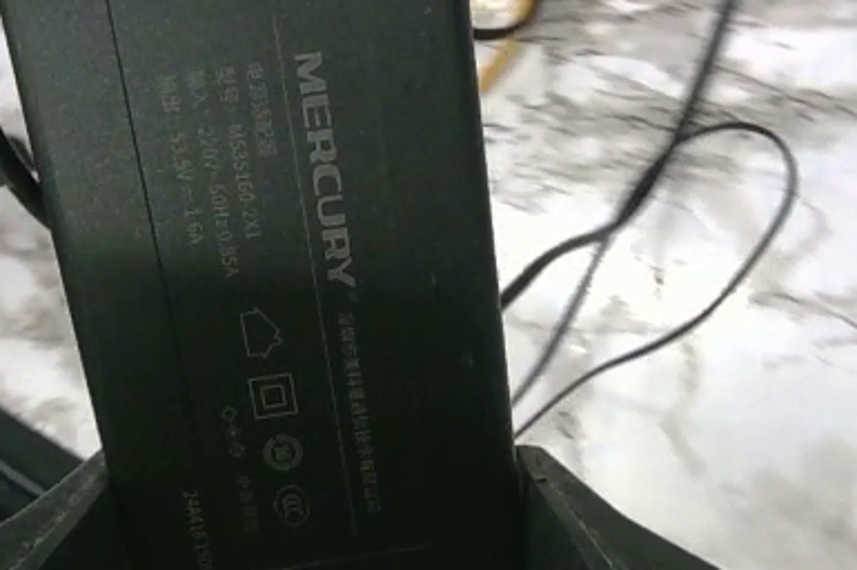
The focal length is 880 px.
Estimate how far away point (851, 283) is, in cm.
31.6
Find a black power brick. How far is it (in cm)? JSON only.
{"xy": [241, 27], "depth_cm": 10.9}
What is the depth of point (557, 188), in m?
0.375
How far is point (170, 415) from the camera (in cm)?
12.0
